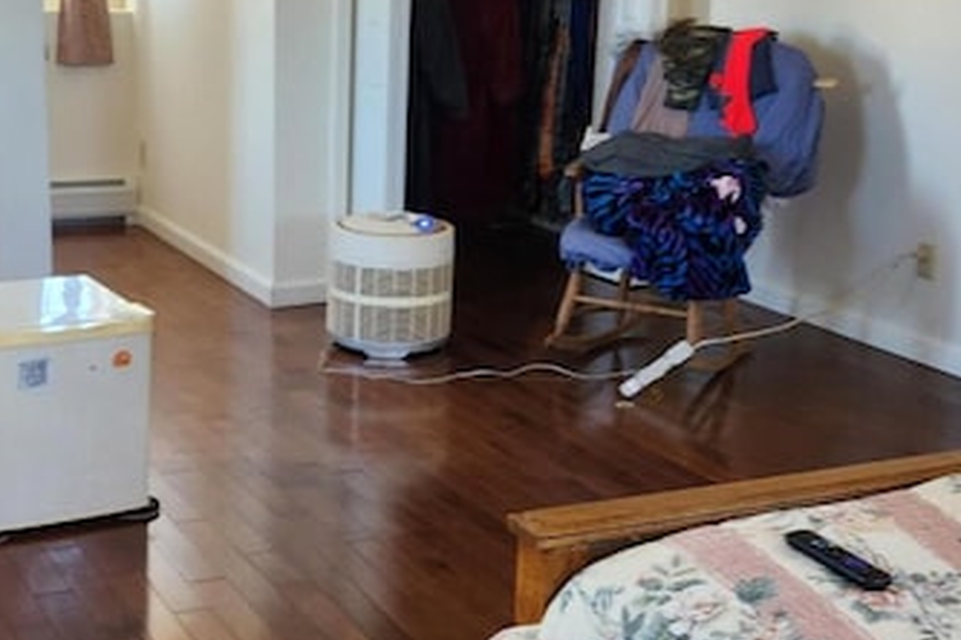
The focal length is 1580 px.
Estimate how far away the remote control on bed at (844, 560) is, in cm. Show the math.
Opposite edges: (785, 534), (889, 590)
Actual size ≈ 13.1 cm
Size in the image = √((889 - 785)² + (590 - 534)²) = 118 px
Distance = focal length × actual size / size in the image = 1580 × 13.1 / 118 = 175.4 cm
